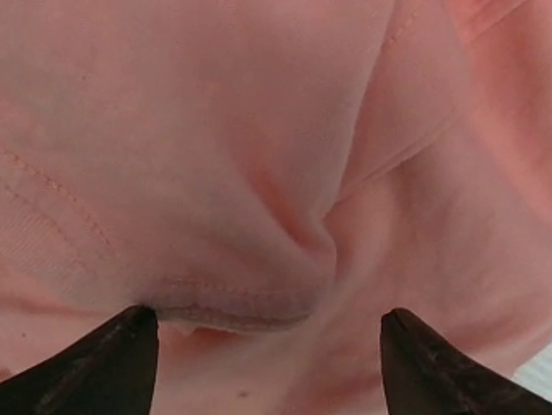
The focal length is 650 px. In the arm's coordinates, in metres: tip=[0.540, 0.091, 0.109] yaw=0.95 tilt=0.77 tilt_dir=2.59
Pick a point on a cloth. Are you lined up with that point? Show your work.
Cloth: at (242, 85)
Spot straight below the gripper: (267, 314)
Gap right in the picture ≈ -0.002 m
Gap up in the picture ≈ 0.049 m
Picture right, in the arm's axes = (cos(yaw), sin(yaw)) = (cos(0.95), sin(0.95)) = (0.582, 0.813)
Picture up, in the arm's axes = (-sin(yaw), cos(yaw)) = (-0.813, 0.582)
Move = gap right × picture right + gap up × picture up = -0.002 × (0.582, 0.813) + 0.049 × (-0.813, 0.582) = (-0.041, 0.027) m
New position = tip + move = (0.540, 0.091) + (-0.041, 0.027) = (0.499, 0.118) m
Length of the move = √((-0.041)² + 0.027²) = 0.049 m
Lined up (within 0.02 m)? 0.049 ≥ 0.02, so no
